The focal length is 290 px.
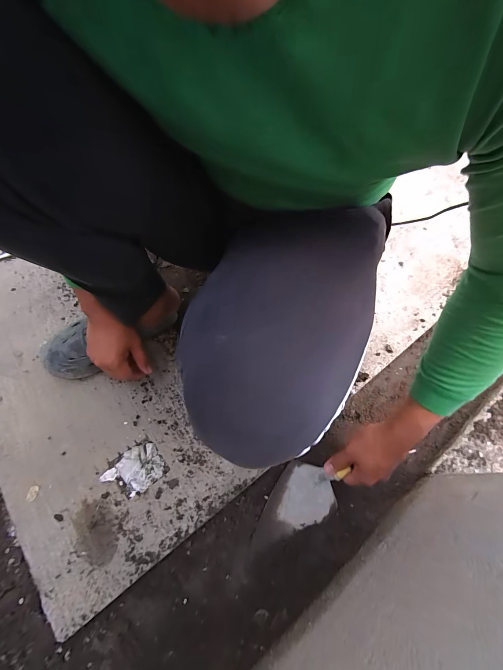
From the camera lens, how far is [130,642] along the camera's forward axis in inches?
16.86

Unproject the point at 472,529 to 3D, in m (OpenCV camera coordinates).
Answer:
(0.261, 0.230, 0.341)

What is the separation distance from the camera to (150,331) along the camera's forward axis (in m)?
0.584

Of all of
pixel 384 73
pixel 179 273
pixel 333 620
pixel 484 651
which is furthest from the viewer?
pixel 179 273

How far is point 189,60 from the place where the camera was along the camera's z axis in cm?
18.4

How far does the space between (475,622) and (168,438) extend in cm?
46.3

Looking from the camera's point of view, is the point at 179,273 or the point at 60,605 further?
the point at 179,273

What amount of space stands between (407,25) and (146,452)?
60.5cm

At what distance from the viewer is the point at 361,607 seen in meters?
0.365

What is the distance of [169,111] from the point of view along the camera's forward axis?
0.760 ft

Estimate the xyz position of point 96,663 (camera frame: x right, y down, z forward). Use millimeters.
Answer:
(-224, 475, 417)

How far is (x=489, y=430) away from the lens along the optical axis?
57.4 centimetres

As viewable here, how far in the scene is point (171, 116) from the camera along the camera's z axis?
0.238m

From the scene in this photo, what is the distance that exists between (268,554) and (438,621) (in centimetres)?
28.0

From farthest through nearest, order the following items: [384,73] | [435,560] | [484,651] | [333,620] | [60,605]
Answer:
1. [60,605]
2. [333,620]
3. [435,560]
4. [484,651]
5. [384,73]

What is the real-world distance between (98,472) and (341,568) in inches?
17.46

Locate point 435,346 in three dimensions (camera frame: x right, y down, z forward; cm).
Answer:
(25.0, 1.5, 39.1)

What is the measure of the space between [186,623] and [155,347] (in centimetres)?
46.5

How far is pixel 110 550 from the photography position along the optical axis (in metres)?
0.463

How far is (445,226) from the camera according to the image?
86.1cm

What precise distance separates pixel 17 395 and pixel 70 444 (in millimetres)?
149

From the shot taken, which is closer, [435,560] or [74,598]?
[435,560]
